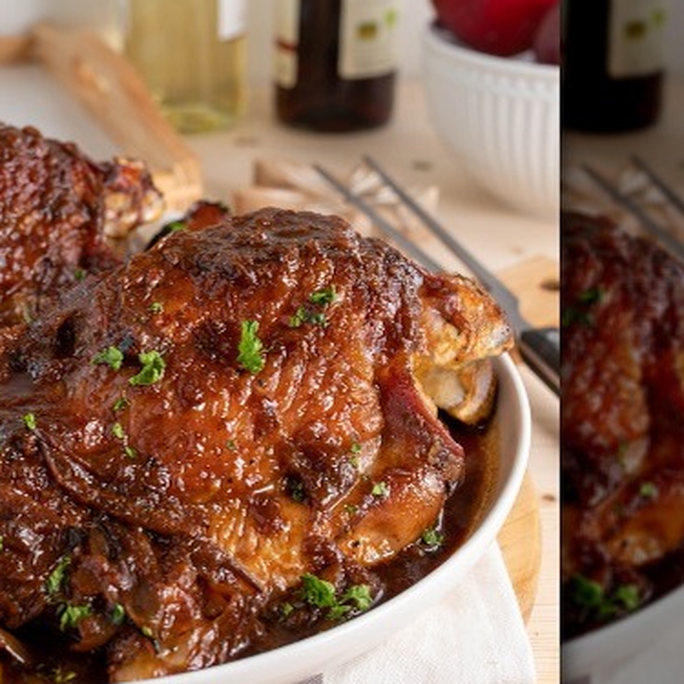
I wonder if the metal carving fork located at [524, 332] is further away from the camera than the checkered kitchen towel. yes
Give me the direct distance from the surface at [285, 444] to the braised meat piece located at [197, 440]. approx. 3.0 centimetres
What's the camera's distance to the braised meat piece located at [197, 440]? approx. 67.4 centimetres
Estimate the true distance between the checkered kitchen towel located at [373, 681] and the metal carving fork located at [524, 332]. approx. 27.2 centimetres
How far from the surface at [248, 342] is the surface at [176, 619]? approx. 9.0 centimetres
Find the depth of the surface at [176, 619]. approx. 65.7 centimetres
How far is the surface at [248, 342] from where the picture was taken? approx. 68.4 centimetres
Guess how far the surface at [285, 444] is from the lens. approx. 68.6 centimetres
